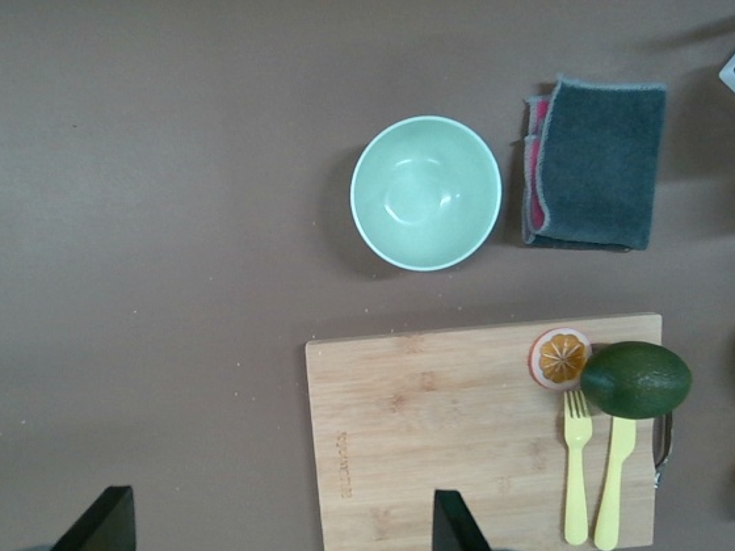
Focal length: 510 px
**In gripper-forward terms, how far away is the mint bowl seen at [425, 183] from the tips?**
0.292 meters.

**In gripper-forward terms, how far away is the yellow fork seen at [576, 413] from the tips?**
0.296 meters.

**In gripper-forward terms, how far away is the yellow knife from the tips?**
0.301 meters.

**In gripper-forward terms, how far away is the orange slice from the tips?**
0.295 meters.

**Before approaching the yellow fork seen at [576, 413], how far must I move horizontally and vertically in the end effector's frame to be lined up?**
Right by 0.250 meters / down by 0.065 meters.

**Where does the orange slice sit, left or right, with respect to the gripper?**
Right.

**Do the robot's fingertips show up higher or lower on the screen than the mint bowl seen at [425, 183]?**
Lower.

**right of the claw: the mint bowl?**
Yes.

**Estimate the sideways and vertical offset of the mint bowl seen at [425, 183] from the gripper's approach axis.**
Right by 0.103 meters / up by 0.143 meters.

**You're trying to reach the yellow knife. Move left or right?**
Right.

